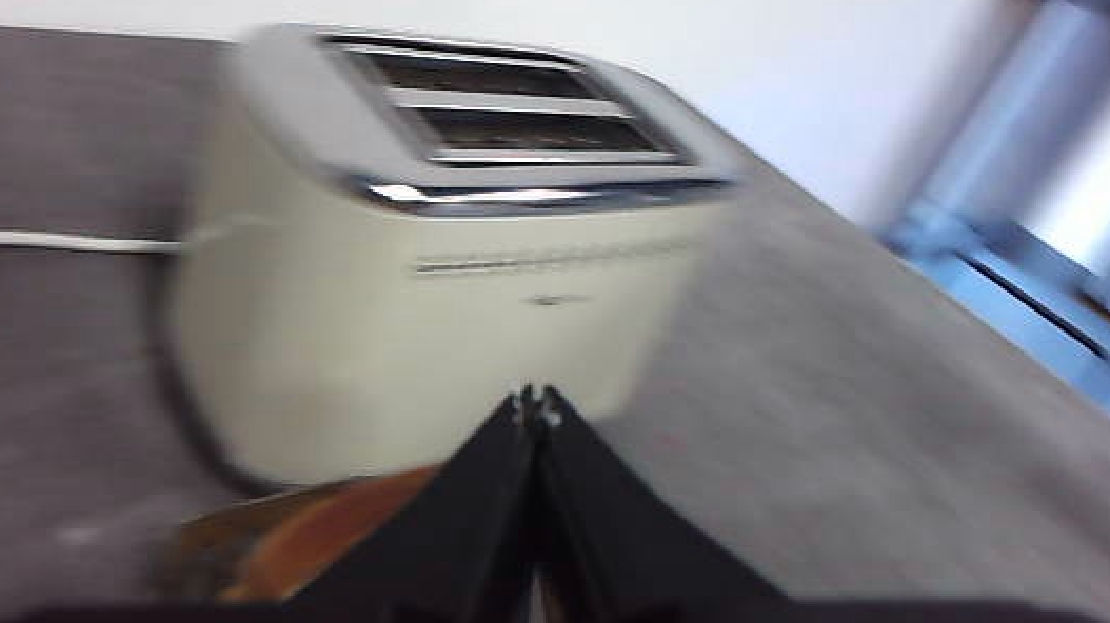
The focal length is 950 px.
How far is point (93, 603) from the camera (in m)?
0.37
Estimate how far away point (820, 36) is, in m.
1.33
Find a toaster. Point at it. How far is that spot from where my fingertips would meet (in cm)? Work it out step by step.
Where the fingertips would meet: at (533, 419), depth ≈ 13.3 cm
Toaster: at (437, 224), depth ≈ 36.2 cm
Ahead = object depth - fingertip depth = 36.2 - 13.3 = 22.9 cm
Right of the fingertips ≈ -3.7 cm
Down from the fingertips ≈ -2.8 cm
Distance = √(ahead² + right² + down²) = √(22.9² + (-3.7)² + (-2.8)²) = 23.4 cm
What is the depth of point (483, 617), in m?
0.09
